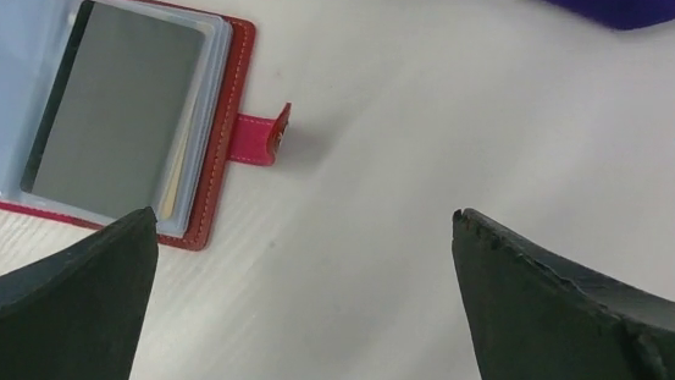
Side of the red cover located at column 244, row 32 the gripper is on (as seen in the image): right
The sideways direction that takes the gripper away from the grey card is right.
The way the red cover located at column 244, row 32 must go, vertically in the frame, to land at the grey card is down.
